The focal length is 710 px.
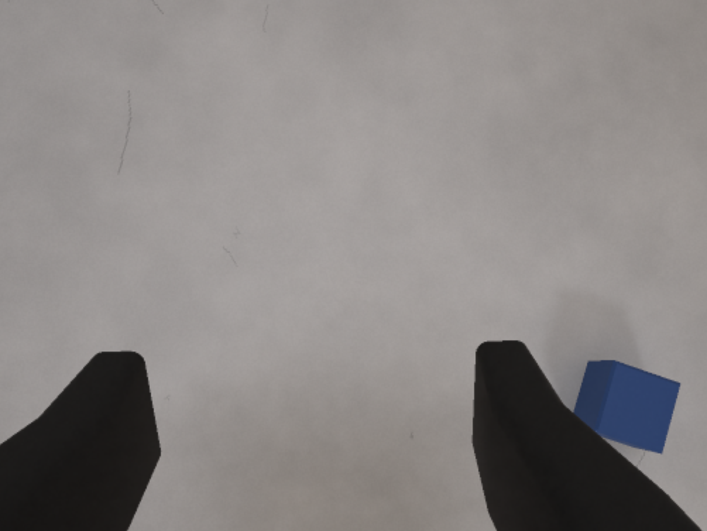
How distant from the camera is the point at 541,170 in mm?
314

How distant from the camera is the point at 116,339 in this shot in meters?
0.29

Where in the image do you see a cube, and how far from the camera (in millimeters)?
(627, 404), 271 millimeters

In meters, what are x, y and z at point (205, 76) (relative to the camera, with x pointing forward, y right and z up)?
(0.311, -0.063, 0.080)

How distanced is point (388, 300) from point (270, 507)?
3.82 inches

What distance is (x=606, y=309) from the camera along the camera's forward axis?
0.31m

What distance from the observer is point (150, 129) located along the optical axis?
0.31 meters

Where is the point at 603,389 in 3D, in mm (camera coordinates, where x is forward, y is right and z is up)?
(275, 98, -49)

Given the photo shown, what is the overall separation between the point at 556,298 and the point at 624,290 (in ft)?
0.10

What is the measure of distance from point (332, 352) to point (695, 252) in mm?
168

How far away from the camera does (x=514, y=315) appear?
30.4cm

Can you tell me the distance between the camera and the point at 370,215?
306mm

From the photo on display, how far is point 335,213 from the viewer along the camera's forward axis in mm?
306

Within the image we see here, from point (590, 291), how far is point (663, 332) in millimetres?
37

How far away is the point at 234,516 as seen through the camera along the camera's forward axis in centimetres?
28.5
